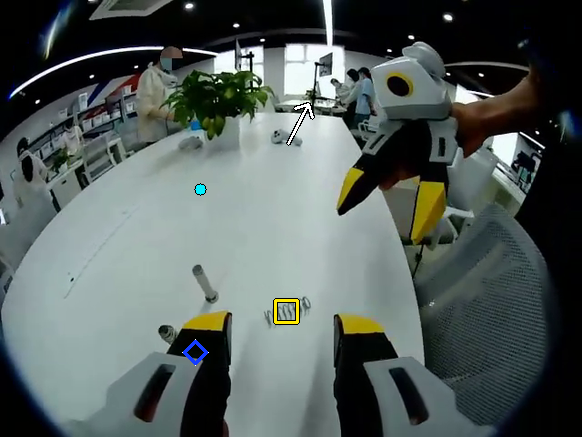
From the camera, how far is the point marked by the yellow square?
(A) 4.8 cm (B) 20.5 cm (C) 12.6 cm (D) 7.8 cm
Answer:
B
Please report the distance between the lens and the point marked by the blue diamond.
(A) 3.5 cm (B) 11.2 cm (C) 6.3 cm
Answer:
C
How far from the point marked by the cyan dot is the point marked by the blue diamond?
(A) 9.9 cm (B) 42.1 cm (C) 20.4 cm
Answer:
B
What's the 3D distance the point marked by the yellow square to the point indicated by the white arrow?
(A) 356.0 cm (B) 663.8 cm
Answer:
A
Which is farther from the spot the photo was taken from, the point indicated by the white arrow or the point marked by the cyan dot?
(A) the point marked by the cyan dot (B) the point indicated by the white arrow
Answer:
B
